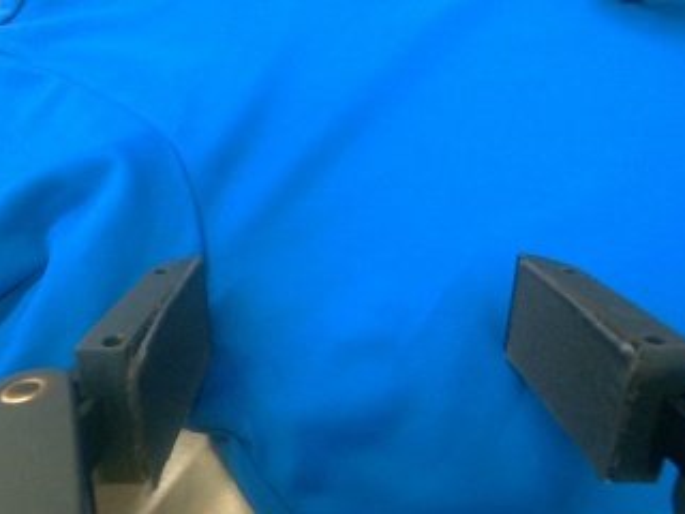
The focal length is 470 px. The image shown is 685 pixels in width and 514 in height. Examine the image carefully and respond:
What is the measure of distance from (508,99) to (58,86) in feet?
0.459

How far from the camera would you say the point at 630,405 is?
0.068 m

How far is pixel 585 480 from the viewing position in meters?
0.096

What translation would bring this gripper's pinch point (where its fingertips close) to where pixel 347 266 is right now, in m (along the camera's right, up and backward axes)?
(-0.002, 0.005, -0.003)

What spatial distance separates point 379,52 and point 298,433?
116mm

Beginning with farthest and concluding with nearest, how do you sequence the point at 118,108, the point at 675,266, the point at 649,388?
the point at 118,108 → the point at 675,266 → the point at 649,388

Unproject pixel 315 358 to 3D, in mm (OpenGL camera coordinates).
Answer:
(-6, -23, -105)

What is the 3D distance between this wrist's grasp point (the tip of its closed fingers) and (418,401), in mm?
30

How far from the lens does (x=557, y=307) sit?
0.083 meters

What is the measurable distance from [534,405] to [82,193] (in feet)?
0.398

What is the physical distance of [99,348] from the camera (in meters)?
0.065

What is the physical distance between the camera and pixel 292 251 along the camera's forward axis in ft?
0.390

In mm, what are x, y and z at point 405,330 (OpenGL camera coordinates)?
(14, -17, -107)

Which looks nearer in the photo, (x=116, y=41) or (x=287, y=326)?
(x=287, y=326)

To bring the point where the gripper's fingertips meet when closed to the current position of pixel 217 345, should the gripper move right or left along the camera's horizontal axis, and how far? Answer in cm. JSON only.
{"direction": "left", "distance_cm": 3.3}

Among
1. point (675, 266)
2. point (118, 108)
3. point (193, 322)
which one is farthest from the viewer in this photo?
point (118, 108)

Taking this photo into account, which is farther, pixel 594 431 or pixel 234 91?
pixel 234 91

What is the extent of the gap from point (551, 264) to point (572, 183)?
0.042 meters

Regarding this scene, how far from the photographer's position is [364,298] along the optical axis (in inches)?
4.41

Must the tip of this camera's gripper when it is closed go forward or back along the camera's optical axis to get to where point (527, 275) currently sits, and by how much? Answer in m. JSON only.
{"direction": "back", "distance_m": 0.020}

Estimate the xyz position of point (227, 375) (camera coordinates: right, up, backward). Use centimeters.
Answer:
(-2.6, -2.7, -10.5)

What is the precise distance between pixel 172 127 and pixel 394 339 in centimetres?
9.0

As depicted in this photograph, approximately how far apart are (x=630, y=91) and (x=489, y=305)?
8.1 centimetres

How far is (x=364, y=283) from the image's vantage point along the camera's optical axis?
0.375 feet

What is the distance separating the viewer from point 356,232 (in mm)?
121

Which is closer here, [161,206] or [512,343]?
[512,343]

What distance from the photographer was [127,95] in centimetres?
14.3
